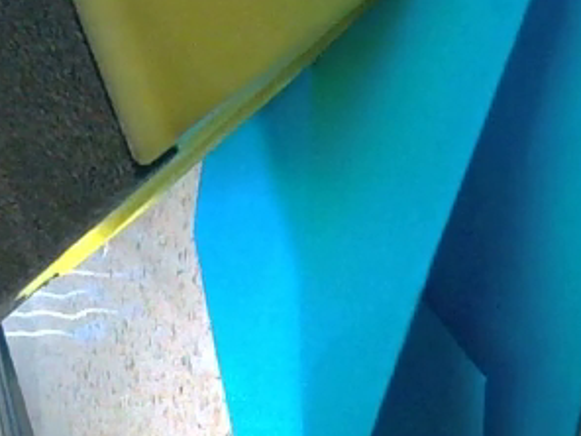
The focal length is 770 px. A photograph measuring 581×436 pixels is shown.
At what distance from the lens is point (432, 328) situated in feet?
0.283

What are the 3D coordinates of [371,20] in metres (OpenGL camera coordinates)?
(0.010, 0.023, -0.093)

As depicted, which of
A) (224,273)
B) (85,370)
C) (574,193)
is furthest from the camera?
(85,370)

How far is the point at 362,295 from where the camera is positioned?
0.097 metres

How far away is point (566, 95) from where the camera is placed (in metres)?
0.072

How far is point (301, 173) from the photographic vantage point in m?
0.116

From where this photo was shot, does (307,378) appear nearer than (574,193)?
No

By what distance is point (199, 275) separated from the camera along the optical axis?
172mm

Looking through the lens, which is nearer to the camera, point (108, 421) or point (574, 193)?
point (574, 193)

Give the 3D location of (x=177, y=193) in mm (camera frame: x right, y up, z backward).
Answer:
(-27, 6, -188)

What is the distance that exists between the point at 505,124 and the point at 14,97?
0.157 ft

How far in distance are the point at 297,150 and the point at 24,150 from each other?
0.050 metres

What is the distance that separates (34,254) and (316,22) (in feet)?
0.122

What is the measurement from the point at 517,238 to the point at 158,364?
14.0cm

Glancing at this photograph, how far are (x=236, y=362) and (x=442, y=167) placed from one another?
0.231ft

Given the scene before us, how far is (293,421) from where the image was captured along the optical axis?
121 millimetres

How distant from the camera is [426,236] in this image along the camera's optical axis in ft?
0.283

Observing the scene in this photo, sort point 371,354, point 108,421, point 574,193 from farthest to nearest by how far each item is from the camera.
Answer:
point 108,421 → point 371,354 → point 574,193

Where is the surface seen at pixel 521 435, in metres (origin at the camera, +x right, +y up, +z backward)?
(0.023, -0.022, -0.076)

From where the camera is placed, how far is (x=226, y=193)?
0.143 m

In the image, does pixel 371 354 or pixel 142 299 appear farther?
pixel 142 299

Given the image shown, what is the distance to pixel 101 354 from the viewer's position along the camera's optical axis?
26.0 cm

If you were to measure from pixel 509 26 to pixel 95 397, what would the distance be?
22.7 cm
